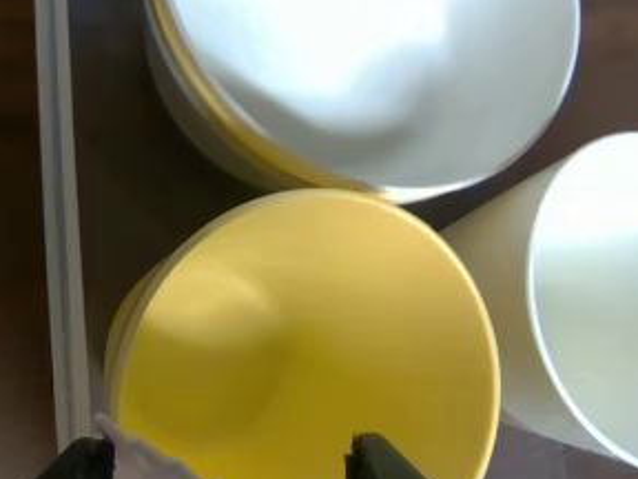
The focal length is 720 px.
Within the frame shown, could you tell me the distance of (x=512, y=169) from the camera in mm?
275

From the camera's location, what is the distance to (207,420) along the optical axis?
202 mm

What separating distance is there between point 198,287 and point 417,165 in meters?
0.071

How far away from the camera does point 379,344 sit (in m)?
0.171

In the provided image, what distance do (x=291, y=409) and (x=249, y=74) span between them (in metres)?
0.100

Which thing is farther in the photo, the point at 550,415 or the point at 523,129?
the point at 523,129

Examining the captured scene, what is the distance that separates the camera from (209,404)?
20.3cm

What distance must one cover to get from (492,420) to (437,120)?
0.106 m

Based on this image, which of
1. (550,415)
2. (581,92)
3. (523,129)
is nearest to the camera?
(550,415)

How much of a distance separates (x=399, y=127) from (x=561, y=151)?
8.6 cm

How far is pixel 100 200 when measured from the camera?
0.207 m

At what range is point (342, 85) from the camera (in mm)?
231

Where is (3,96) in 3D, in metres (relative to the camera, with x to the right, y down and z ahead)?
(-0.092, -0.042, 0.198)

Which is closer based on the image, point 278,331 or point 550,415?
point 550,415

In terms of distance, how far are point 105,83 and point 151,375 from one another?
8.9 cm

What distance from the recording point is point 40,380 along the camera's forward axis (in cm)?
19.4

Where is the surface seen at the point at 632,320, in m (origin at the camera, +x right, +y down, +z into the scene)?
(0.086, 0.022, 0.217)

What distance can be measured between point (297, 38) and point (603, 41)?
0.142 m

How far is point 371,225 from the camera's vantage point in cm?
14.6

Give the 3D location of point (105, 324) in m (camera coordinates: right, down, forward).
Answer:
(-0.062, 0.025, 0.203)

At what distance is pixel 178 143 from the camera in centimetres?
21.9

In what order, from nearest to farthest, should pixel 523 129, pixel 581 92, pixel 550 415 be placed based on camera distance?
pixel 550 415
pixel 523 129
pixel 581 92
